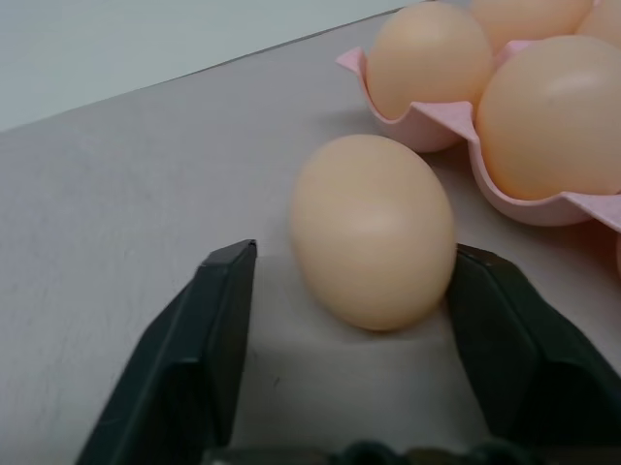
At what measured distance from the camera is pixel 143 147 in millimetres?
143

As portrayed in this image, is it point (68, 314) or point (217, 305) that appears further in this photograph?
point (68, 314)

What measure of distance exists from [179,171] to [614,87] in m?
0.124

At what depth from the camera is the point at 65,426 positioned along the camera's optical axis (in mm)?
82

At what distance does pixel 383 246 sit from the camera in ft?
0.254

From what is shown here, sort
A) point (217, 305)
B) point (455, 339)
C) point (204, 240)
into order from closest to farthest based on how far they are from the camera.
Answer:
point (217, 305) → point (455, 339) → point (204, 240)

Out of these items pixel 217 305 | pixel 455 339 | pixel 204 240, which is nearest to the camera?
pixel 217 305

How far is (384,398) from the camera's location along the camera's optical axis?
83 mm

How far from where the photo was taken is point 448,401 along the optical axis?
0.081 meters

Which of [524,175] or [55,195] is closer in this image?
[524,175]

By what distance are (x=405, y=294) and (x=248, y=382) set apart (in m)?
0.040

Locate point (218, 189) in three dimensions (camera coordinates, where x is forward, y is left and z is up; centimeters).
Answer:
(12.7, 3.0, 1.5)

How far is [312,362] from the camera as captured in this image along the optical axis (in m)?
0.087

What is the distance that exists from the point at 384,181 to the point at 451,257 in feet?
0.074

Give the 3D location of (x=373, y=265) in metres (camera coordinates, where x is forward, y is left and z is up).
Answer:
(0.077, -0.013, -0.007)

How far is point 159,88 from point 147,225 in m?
0.083

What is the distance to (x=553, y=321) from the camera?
64 millimetres

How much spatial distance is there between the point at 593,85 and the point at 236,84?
0.132 meters

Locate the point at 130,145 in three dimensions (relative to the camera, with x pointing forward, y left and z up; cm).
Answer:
(14.5, 6.8, 3.4)

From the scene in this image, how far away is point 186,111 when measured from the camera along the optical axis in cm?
15.7

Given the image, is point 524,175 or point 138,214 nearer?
point 524,175

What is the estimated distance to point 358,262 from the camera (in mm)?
78
